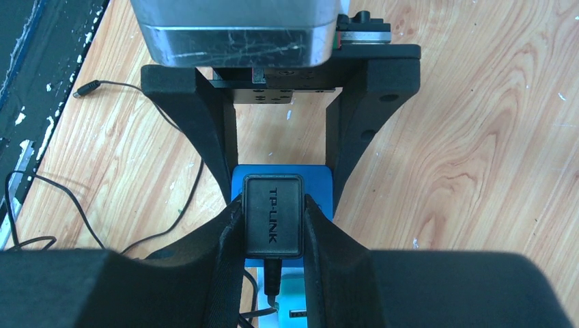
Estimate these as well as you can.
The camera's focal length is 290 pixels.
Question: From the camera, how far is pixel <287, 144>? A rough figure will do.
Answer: I'd say 0.26 m.

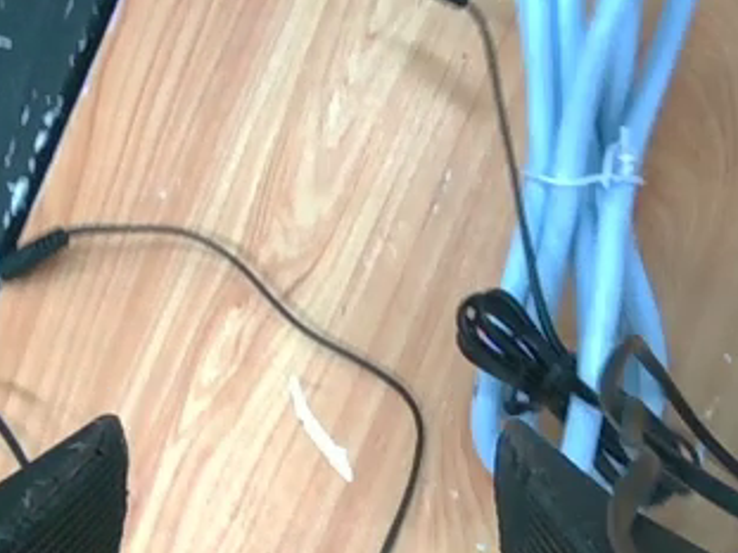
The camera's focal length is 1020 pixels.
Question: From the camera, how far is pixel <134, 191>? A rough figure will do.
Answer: I'd say 0.31 m.

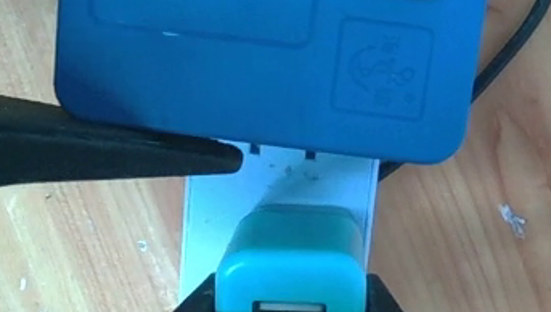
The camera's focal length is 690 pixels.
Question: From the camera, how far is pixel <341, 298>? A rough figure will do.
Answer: I'd say 0.11 m.

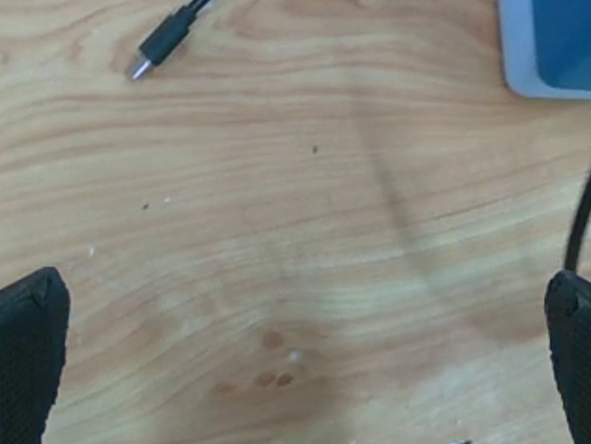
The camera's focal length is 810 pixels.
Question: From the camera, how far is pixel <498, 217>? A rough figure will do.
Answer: I'd say 0.24 m.

